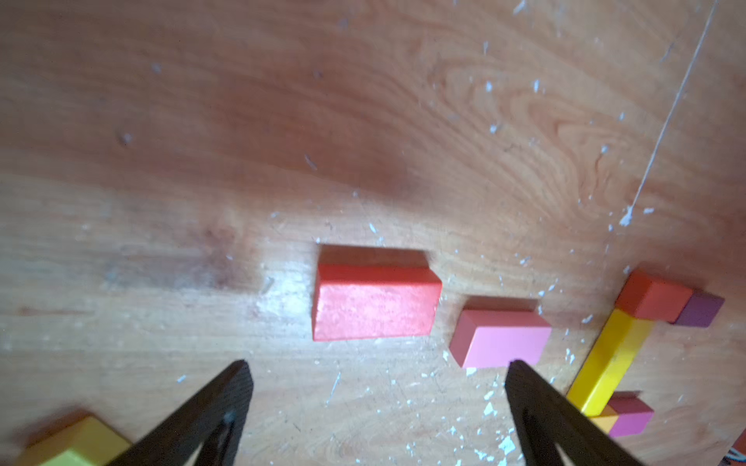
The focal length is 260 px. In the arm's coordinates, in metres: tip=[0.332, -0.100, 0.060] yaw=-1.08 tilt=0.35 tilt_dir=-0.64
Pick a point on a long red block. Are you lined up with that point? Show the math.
Long red block: at (371, 301)
Spot straight below the gripper: (358, 323)
Offset right in the image ≈ 0.007 m
Offset up in the image ≈ 0.009 m
Image right, in the arm's axes = (cos(yaw), sin(yaw)) = (cos(-1.08), sin(-1.08)) = (0.471, -0.882)
Image up, in the arm's axes = (-sin(yaw), cos(yaw)) = (0.882, 0.471)
Move = offset right × image right + offset up × image up = 0.007 × (0.471, -0.882) + 0.009 × (0.882, 0.471) = (0.011, -0.002) m
Goal = tip + move = (0.332, -0.100) + (0.011, -0.002) = (0.343, -0.102) m
Distance to move = √(0.011² + (-0.002)²) = 0.011 m
Lined up (within 0.02 m)? 0.011 < 0.02, so yes
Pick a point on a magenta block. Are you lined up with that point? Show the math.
Magenta block: at (495, 337)
Spot straight below the gripper: (358, 323)
Offset right in the image ≈ 0.081 m
Offset up in the image ≈ -0.027 m
Image right, in the arm's axes = (cos(yaw), sin(yaw)) = (cos(-1.08), sin(-1.08)) = (0.471, -0.882)
Image up, in the arm's axes = (-sin(yaw), cos(yaw)) = (0.882, 0.471)
Move = offset right × image right + offset up × image up = 0.081 × (0.471, -0.882) + (-0.027) × (0.882, 0.471) = (0.014, -0.084) m
Goal = tip + move = (0.332, -0.100) + (0.014, -0.084) = (0.346, -0.184) m
Distance to move = √(0.014² + (-0.084)²) = 0.085 m
Lined up (within 0.02 m)? 0.085 ≥ 0.02, so no
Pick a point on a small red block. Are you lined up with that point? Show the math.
Small red block: at (651, 298)
Spot straight below the gripper: (358, 323)
Offset right in the image ≈ 0.219 m
Offset up in the image ≈ -0.030 m (as if seen from straight overhead; perspective puts the point's pixel above the landing spot)
Image right, in the arm's axes = (cos(yaw), sin(yaw)) = (cos(-1.08), sin(-1.08)) = (0.471, -0.882)
Image up, in the arm's axes = (-sin(yaw), cos(yaw)) = (0.882, 0.471)
Move = offset right × image right + offset up × image up = 0.219 × (0.471, -0.882) + (-0.030) × (0.882, 0.471) = (0.077, -0.207) m
Goal = tip + move = (0.332, -0.100) + (0.077, -0.207) = (0.409, -0.307) m
Distance to move = √(0.077² + (-0.207)²) = 0.221 m
Lined up (within 0.02 m)? 0.221 ≥ 0.02, so no
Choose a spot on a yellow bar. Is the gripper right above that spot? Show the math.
Yellow bar: at (625, 332)
Spot straight below the gripper: (358, 323)
Offset right in the image ≈ 0.206 m
Offset up in the image ≈ -0.057 m
Image right, in the arm's axes = (cos(yaw), sin(yaw)) = (cos(-1.08), sin(-1.08)) = (0.471, -0.882)
Image up, in the arm's axes = (-sin(yaw), cos(yaw)) = (0.882, 0.471)
Move = offset right × image right + offset up × image up = 0.206 × (0.471, -0.882) + (-0.057) × (0.882, 0.471) = (0.047, -0.209) m
Goal = tip + move = (0.332, -0.100) + (0.047, -0.209) = (0.379, -0.309) m
Distance to move = √(0.047² + (-0.209)²) = 0.214 m
Lined up (within 0.02 m)? 0.214 ≥ 0.02, so no
